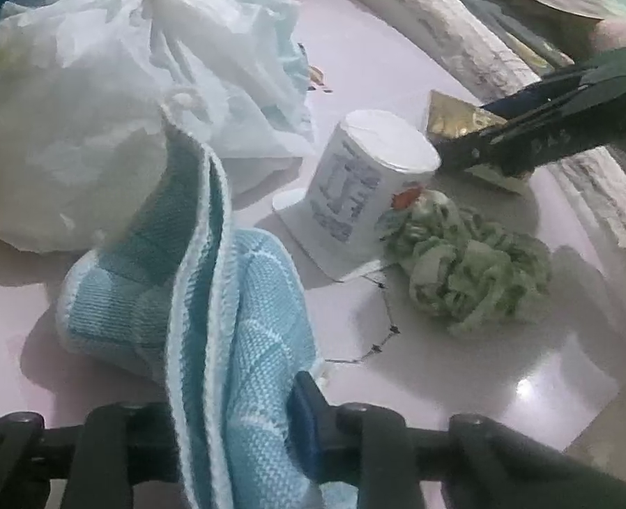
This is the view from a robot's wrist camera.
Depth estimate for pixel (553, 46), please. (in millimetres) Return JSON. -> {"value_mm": 651}
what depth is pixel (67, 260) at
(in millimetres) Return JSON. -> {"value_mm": 193}
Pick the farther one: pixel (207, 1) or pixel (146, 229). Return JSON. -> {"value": "pixel (207, 1)"}
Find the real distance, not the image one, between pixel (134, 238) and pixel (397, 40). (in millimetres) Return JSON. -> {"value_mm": 375}
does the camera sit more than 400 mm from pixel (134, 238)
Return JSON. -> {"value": false}
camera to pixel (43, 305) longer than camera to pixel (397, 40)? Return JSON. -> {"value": false}
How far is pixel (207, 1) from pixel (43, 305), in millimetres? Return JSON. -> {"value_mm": 143}
